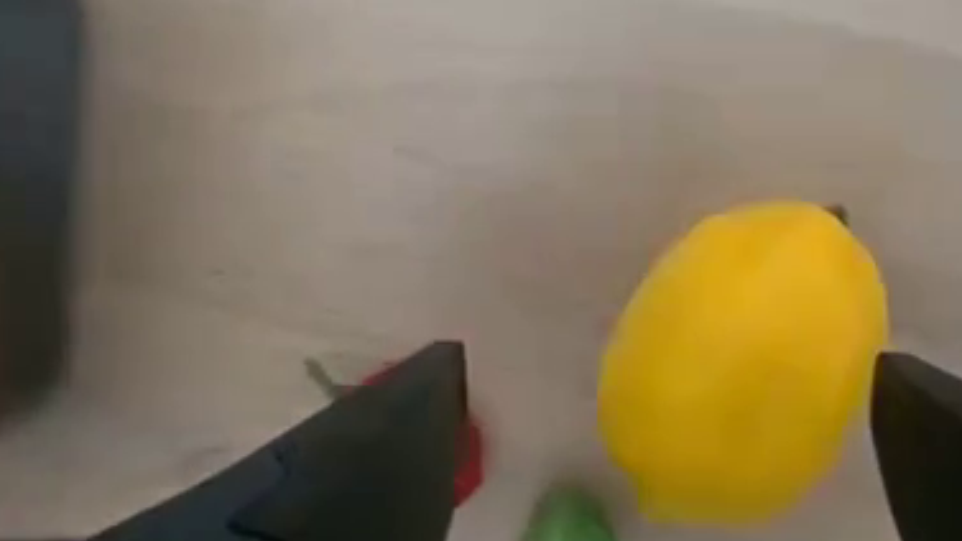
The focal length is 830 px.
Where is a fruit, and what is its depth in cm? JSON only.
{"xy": [743, 361], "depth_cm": 15.8}
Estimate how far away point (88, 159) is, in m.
0.20
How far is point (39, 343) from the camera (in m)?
0.19
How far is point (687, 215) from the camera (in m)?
0.19
